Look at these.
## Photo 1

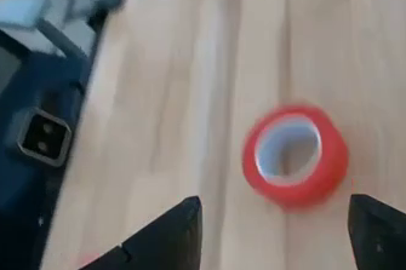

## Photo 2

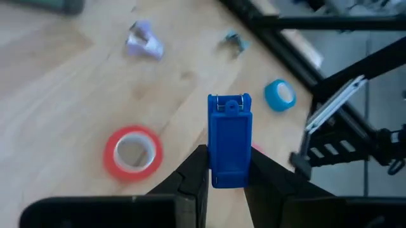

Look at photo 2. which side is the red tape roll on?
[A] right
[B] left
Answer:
B
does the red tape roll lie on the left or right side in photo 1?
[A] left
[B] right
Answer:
B
